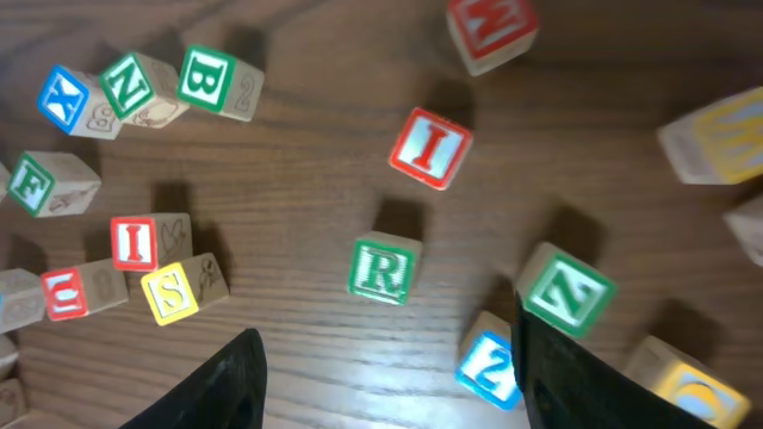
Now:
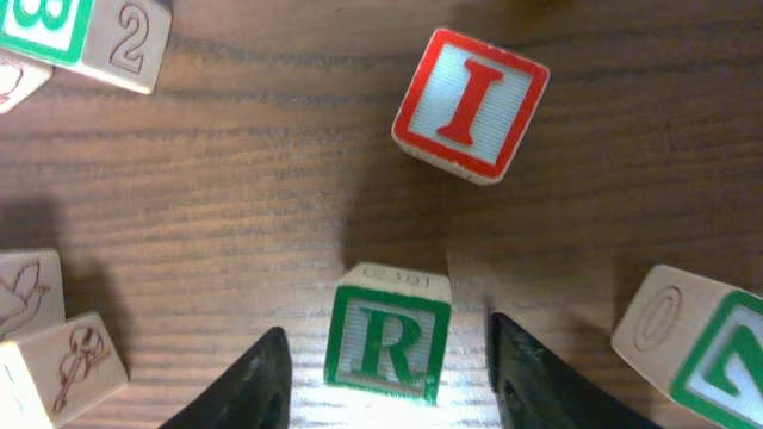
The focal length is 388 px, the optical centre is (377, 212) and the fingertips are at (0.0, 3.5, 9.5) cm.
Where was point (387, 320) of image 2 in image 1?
[381, 259]
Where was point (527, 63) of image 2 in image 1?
[460, 129]
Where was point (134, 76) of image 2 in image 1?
[243, 113]
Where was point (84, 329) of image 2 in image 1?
[207, 260]
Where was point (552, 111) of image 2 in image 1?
[489, 147]
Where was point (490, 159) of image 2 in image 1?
[439, 177]
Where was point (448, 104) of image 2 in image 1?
[418, 147]
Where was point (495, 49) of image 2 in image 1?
[443, 121]
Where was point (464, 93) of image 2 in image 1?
[427, 142]
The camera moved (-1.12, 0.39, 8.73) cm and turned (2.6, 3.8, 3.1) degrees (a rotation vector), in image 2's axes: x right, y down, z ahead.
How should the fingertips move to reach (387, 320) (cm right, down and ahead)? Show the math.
Same point in image 1: (381, 259)
Lens distortion: small
With the camera's turn undone = (381, 259) rotated by (-2.6, -3.8, -3.1) degrees = (358, 277)
Parallax in y = 277 - 320 = -43 px
Pixels from centre = 277 - 212 = 65 px
Depth = (focal length · move down - pixels from centre · move ahead) / parallax = (388 · 0.39 - 65 · 8.73) / (-43) = (151.32 - 567.45) / (-43) = -416.13 / (-43) = 9.7 cm
Right of the camera = (x - centre x) · depth / focal length = (387 - 377) · 9.7 / 388 = 0.2 cm
Down from the camera = (y - centre y) · depth / focal length = (320 - 212) · 9.7 / 388 = 2.7 cm
Offset = (right, down, depth) - fingertips = (0.2, 2.7, 9.7) - (0.0, 3.5, 9.5) = (0.2, -0.8, 0.2) cm
Would closing now pinch that exact spot? maybe
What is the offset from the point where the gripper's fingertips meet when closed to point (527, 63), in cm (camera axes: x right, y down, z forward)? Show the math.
Same point in image 1: (460, 129)
Lens distortion: small
With the camera's turn undone = (460, 129) rotated by (-2.6, -3.8, -3.1) degrees = (429, 145)
Parallax in x = 429 - 527 = -98 px
Pixels from centre = 429 - 377 = 52 px
Depth = (focal length · move right - pixels from centre · move ahead) / parallax = (388 · (-1.12) - 52 · 8.73) / (-98) = (-434.56 - 453.96) / (-98) = -888.52 / (-98) = 9.1 cm
Right of the camera = (x - centre x) · depth / focal length = (527 - 377) · 9.1 / 388 = 3.5 cm
Down from the camera = (y - centre y) · depth / focal length = (63 - 212) · 9.1 / 388 = -3.5 cm
Offset = (right, down, depth) - fingertips = (3.5, -3.5, 9.1) - (0.0, 3.5, 9.5) = (3.5, -7.0, -0.4) cm
Would closing now pinch that exact spot? no
